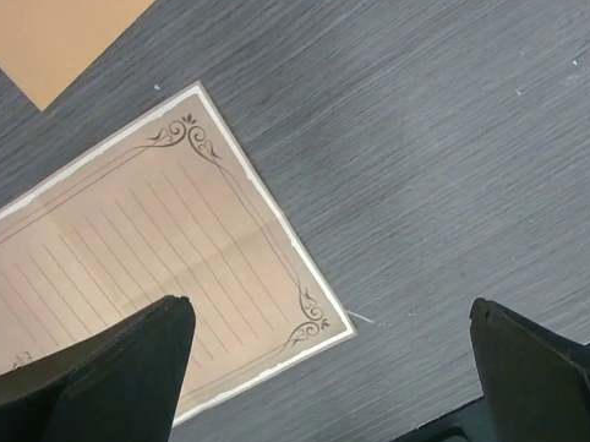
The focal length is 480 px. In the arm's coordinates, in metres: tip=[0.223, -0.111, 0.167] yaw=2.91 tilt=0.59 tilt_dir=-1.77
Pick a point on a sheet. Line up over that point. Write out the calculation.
Sheet: pixel (164, 209)
Where the gripper would land: (338, 205)
Offset right in the picture ≈ -0.108 m
Offset up in the picture ≈ -0.003 m
Picture right, in the arm's axes = (cos(yaw), sin(yaw)) = (cos(2.91), sin(2.91)) = (-0.973, 0.230)
Picture up, in the arm's axes = (-sin(yaw), cos(yaw)) = (-0.230, -0.973)
Move = offset right * picture right + offset up * picture up = -0.108 * (-0.973, 0.230) + (-0.003) * (-0.230, -0.973) = (0.106, -0.022) m
New position = tip + move = (0.223, -0.111) + (0.106, -0.022) = (0.329, -0.133) m
Distance to move = sqrt(0.106^2 + (-0.022)^2) = 0.108 m
Lined up before the move (within 0.02 m)? 0.108 >= 0.02, so no
